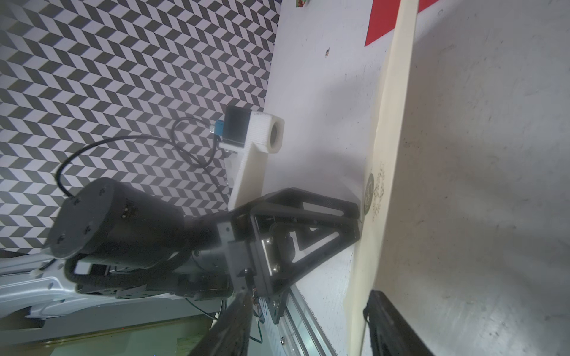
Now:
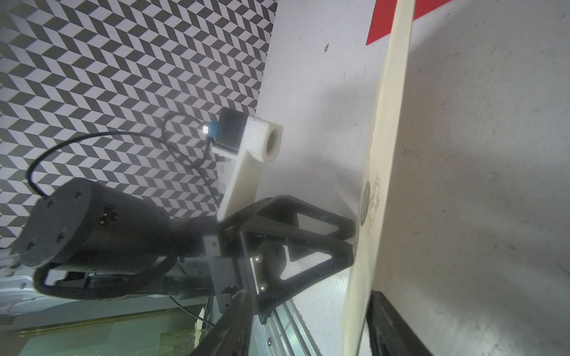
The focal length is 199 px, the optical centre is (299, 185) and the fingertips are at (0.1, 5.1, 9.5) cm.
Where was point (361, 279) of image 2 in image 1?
[367, 263]
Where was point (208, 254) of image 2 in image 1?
[223, 241]
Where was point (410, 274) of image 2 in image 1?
[416, 261]
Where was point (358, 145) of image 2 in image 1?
[361, 143]
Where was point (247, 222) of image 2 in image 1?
[256, 206]
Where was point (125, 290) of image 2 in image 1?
[146, 281]
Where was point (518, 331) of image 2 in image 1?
[524, 308]
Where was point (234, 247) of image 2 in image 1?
[246, 232]
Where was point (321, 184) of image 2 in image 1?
[325, 179]
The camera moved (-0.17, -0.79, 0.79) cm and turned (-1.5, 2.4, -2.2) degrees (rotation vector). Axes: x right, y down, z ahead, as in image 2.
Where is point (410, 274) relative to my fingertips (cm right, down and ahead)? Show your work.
Same point in image 1: (416, 261)
Lens distortion: small
Without the rotation = (416, 261) rotated by (1.5, -2.4, 2.2) degrees = (401, 258)
Parallax in y = 258 - 274 = -16 px
Pixels from centre = 258 - 185 = 73 px
Depth = (focal length * move down - pixels from centre * move ahead) / parallax = (199 * (-0.79) - 73 * 0.79) / (-16) = (-157.21 - 57.67) / (-16) = -214.88 / (-16) = 13.4 cm
Right of the camera ~ 7.5 cm
Down from the camera ~ 5.5 cm
Offset = (right, down, depth) - fingertips = (7.5, 5.5, 13.4) - (0.1, 5.1, 9.5) = (7.4, 0.4, 3.9) cm
Between the fingers? no
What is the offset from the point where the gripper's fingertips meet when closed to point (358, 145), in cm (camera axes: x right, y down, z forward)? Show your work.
Same point in image 1: (361, 143)
Lens distortion: small
Without the rotation = (361, 143) rotated by (1.5, -2.4, 2.2) degrees = (354, 140)
Parallax in y = 140 - 145 = -5 px, too small to triangulate
Depth by eye ~ 19.7 cm
Right of the camera ~ 5.9 cm
Down from the camera ~ -3.7 cm
Offset = (right, down, depth) - fingertips = (5.9, -3.7, 19.7) - (0.1, 5.1, 9.5) = (5.8, -8.8, 10.2) cm
Between the fingers? no
